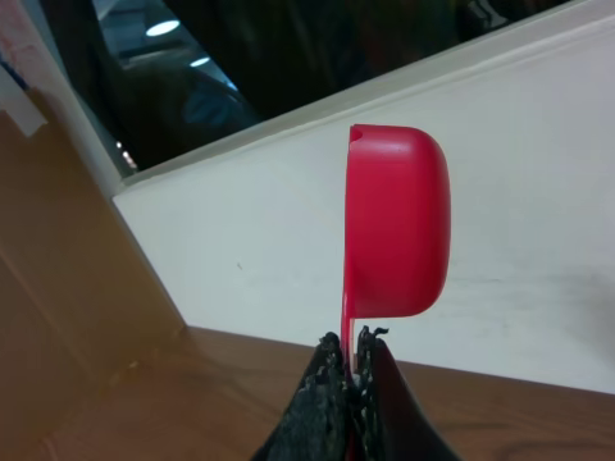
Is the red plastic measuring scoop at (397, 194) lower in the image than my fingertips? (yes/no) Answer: no
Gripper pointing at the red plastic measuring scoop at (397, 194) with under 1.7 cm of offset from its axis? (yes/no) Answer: no
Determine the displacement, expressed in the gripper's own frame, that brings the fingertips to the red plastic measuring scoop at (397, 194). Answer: 1.3 cm right, then 3.9 cm up, then 1.8 cm forward
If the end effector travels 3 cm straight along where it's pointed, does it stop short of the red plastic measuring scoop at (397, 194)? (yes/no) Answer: no
